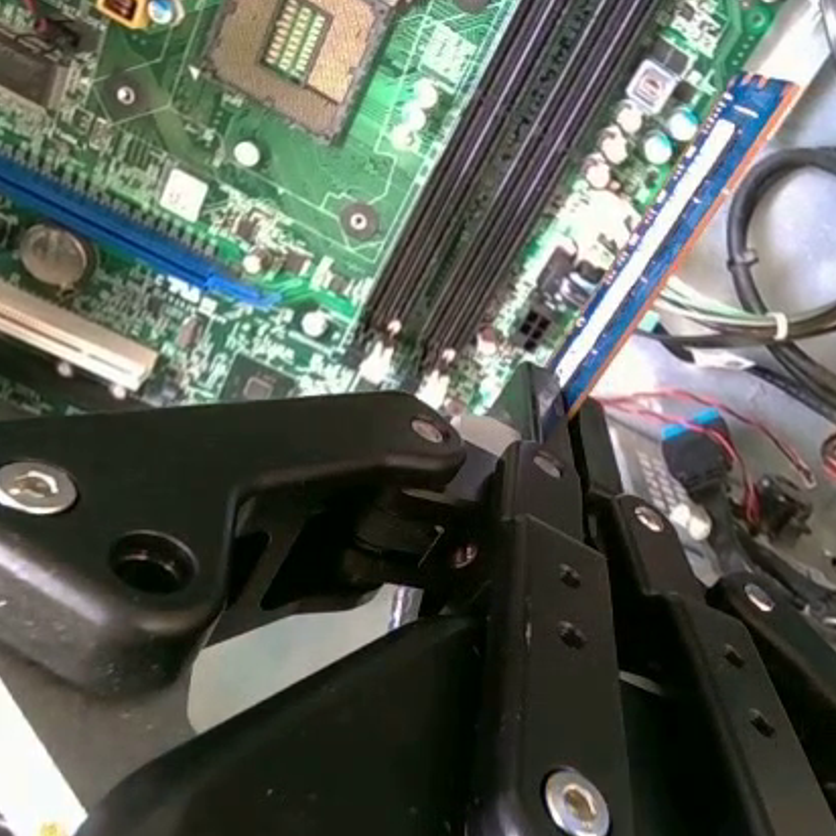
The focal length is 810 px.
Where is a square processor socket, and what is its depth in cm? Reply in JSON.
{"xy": [297, 33], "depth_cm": 23.0}
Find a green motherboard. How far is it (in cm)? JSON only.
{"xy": [260, 114], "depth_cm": 24.1}
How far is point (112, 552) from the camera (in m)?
0.068
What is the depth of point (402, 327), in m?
0.269
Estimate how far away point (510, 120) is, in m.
0.240
